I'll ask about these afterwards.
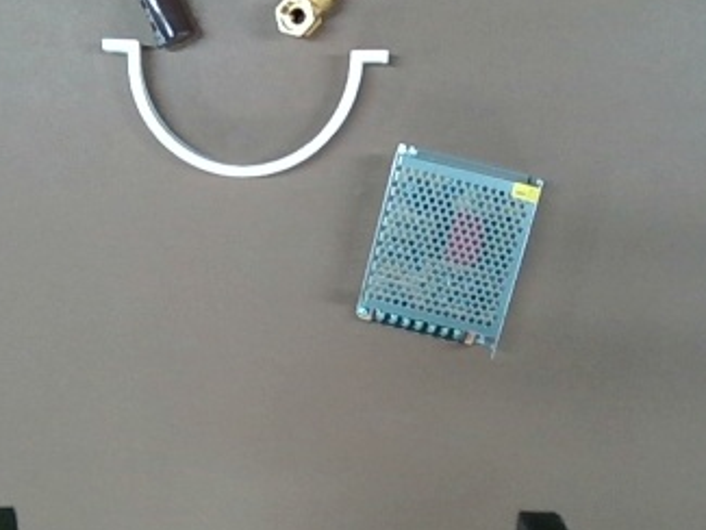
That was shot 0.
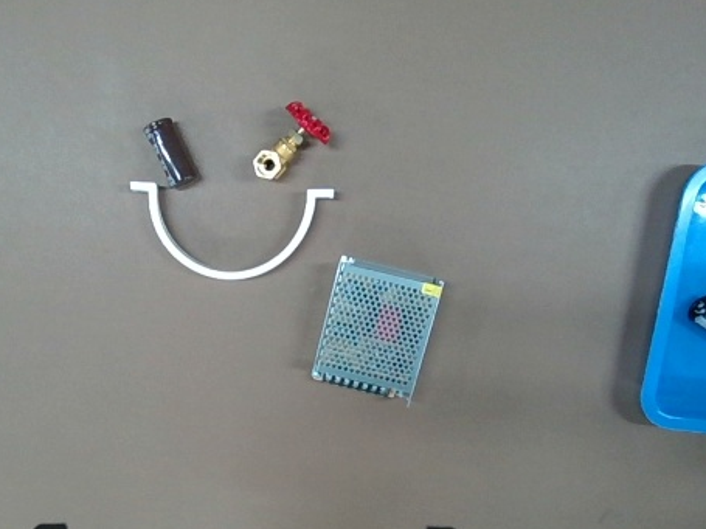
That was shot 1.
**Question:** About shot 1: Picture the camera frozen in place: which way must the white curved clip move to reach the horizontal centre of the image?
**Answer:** right

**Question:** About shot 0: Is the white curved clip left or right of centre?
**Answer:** left

